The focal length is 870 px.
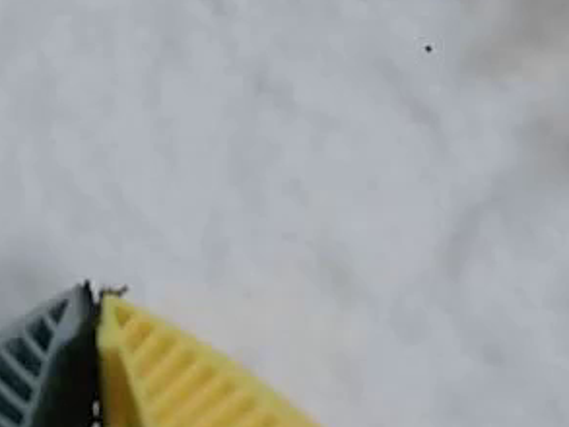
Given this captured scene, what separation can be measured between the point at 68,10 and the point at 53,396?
0.234 ft

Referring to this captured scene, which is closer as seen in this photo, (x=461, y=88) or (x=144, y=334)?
(x=144, y=334)

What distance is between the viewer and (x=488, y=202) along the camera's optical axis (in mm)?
143

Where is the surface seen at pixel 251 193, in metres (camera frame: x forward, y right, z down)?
(0.144, -0.005, -0.003)

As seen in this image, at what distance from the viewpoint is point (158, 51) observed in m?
0.146

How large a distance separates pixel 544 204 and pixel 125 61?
7.0 cm

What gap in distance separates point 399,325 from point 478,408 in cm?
1.6

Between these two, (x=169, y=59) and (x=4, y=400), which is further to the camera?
(x=169, y=59)

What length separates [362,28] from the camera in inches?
5.74

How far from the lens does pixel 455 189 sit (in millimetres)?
143

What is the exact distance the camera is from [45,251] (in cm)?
14.3

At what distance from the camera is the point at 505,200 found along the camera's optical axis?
0.143m

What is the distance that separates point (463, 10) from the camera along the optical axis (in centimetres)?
14.7

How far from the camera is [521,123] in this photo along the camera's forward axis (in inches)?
5.69

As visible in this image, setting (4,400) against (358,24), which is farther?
(358,24)

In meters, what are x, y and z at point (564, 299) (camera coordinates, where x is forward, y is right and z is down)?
(0.142, 0.041, 0.013)

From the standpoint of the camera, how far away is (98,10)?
147mm

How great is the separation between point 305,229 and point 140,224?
0.027m

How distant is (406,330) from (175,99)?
2.05 inches

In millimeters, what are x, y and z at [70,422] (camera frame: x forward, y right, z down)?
(112, -27, 27)
